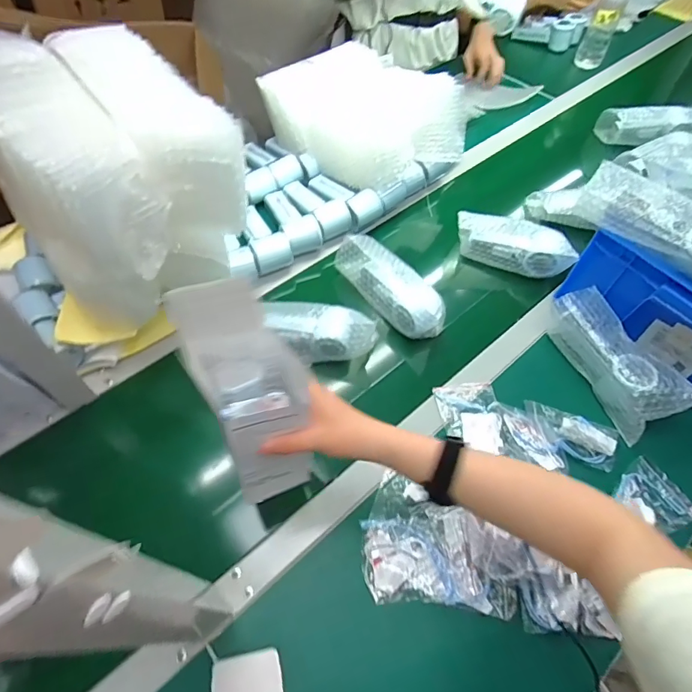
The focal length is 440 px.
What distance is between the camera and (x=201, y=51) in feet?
4.053

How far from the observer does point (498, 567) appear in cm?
50.6

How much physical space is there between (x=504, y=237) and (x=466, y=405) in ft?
1.015

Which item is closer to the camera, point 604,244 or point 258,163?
point 604,244

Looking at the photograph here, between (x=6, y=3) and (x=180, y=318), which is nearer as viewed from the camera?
(x=180, y=318)

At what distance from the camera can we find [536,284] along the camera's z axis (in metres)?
0.784

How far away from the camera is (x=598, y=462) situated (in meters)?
0.569

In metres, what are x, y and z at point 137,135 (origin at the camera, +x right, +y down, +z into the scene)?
(-0.217, -0.219, 0.457)

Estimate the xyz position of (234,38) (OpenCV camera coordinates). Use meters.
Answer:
(-0.386, -1.060, 1.521)

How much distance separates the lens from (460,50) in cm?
115.1

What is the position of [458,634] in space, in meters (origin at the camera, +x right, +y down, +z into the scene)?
(0.126, 0.322, 0.492)

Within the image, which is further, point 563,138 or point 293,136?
point 563,138

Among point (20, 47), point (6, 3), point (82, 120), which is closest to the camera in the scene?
point (82, 120)

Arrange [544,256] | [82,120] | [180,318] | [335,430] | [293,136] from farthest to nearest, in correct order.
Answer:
1. [293,136]
2. [544,256]
3. [82,120]
4. [335,430]
5. [180,318]

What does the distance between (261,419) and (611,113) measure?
1011mm

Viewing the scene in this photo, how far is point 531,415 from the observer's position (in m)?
0.603

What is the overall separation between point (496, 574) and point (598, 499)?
22.1 centimetres

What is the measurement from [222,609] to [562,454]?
45.2 centimetres

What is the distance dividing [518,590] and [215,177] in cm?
56.6

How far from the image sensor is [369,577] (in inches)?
19.84

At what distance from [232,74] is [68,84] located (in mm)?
1325

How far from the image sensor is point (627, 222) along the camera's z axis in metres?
0.542

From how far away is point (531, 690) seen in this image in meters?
0.449
